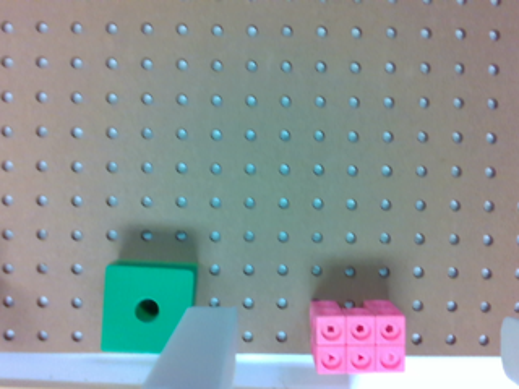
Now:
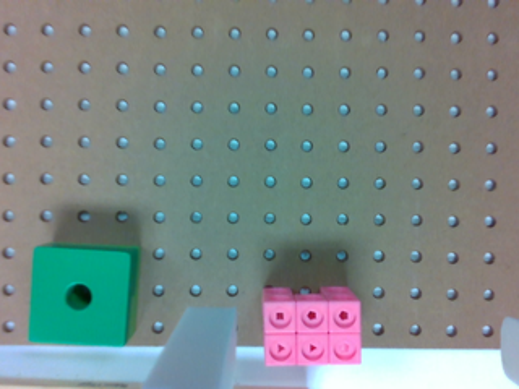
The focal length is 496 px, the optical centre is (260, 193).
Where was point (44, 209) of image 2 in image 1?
[110, 229]
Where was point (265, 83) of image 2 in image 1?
[313, 112]
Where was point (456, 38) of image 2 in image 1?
[493, 70]
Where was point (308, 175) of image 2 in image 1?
[353, 198]
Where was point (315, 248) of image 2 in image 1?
[359, 265]
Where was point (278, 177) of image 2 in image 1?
[325, 199]
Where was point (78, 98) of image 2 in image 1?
[141, 127]
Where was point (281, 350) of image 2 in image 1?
[331, 360]
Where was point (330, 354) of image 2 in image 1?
[376, 363]
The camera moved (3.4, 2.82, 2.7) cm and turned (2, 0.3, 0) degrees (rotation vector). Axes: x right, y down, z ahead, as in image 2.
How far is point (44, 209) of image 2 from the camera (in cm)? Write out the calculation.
Match in image 1: (110, 229)
Lens distortion: small
With the camera's turn undone = (110, 229) rotated by (-2, -0.3, 0) degrees = (107, 247)
Shift in x = 107 - 44 = 63 px
Pixels from centre = 107 - 260 = -153 px
Depth = (focal length · move right - pixels from centre · move ahead) / shift = (496 · 3.4 - (-153) · 2.7) / 63 = (1686.4 - (-413.1)) / 63 = 2099.5 / 63 = 33.3 cm
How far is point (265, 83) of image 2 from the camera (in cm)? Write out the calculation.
Match in image 1: (313, 112)
Lens distortion: small
With the camera's turn undone = (313, 112) rotated by (-2, -0.3, 0) degrees = (310, 130)
Shift in y = 130 - 83 = 47 px
Pixels from centre = 130 - 193 = -63 px
Depth = (focal length · move down - pixels from centre · move ahead) / shift = (496 · 2.82 - (-63) · 2.7) / 47 = (1398.72 - (-170.1)) / 47 = 1568.82 / 47 = 33.4 cm
